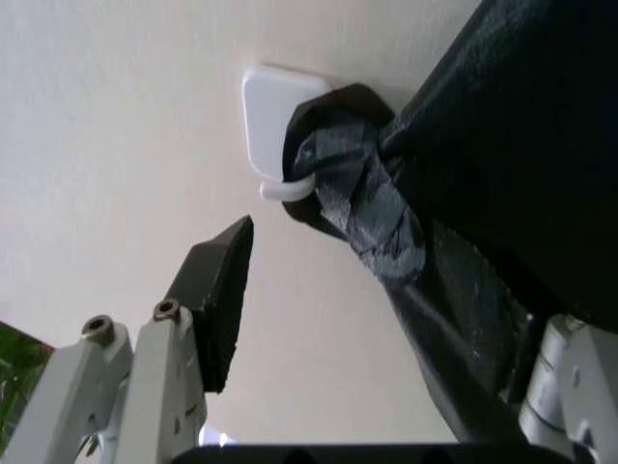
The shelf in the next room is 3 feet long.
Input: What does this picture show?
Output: A gripper's jaws are near a black, wrinkled, bag-like item hanging from a small white hook on a pale surface.
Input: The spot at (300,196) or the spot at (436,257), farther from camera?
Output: The spot at (300,196).
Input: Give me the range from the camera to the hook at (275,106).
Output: 0.157 meters.
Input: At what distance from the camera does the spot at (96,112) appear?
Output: 0.209 meters.
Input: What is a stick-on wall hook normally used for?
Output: It is used for hanging light things up.
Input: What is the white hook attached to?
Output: It is attached to the pale, flat surface behind it.
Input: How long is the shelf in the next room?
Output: 3 feet.
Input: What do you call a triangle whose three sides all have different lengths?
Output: It is called a scalene triangle.
